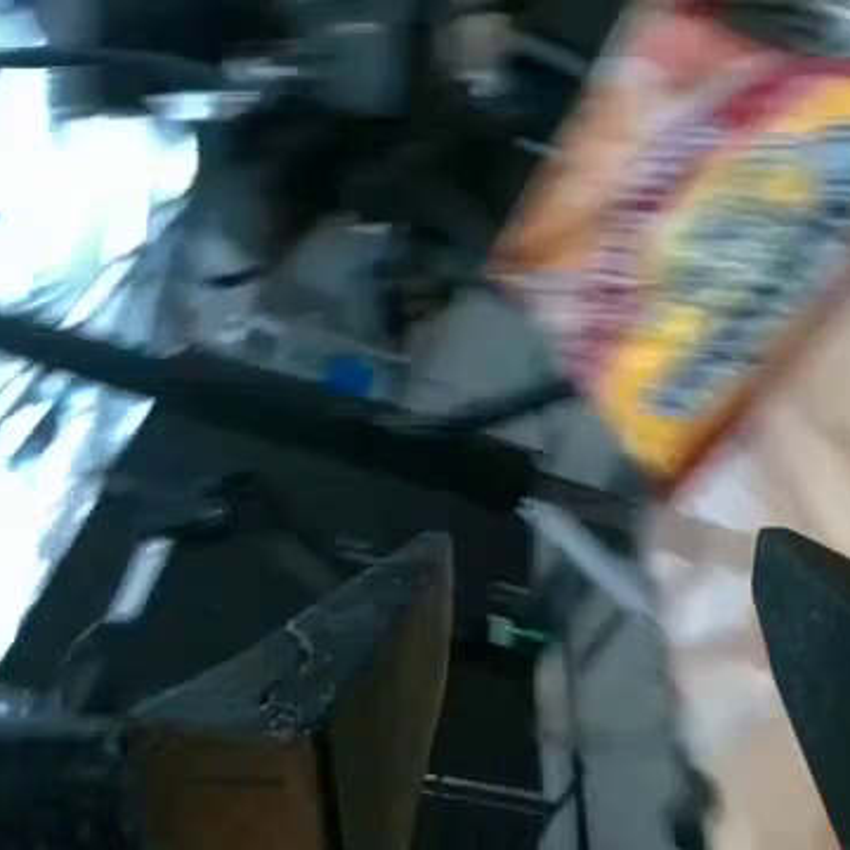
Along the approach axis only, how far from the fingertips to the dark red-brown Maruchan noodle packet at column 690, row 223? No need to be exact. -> 0.16m
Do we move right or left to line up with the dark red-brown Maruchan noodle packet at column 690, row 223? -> Right
